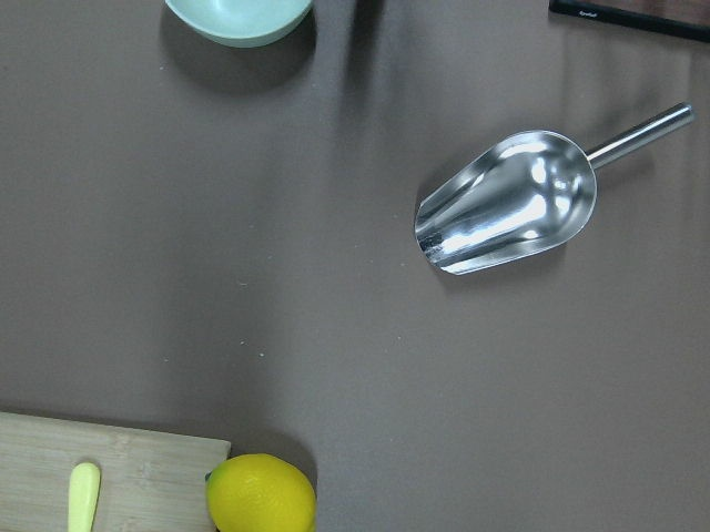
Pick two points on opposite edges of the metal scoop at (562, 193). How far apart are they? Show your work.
Actual size ~ 8.7 cm
Edges: (537, 131), (577, 231)
Size in the image = sqrt((577 - 537)**2 + (231 - 131)**2) = 108 px
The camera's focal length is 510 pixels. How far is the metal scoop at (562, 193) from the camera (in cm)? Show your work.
Depth = focal length * actual size / size in the image = 510 * 8.7 / 108 = 41.1 cm
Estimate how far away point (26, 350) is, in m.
0.422
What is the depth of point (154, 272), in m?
0.433
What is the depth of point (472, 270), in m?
0.440
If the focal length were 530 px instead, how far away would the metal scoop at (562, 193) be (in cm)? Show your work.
Depth = focal length * actual size / size in the image = 530 * 8.7 / 108 = 42.7 cm
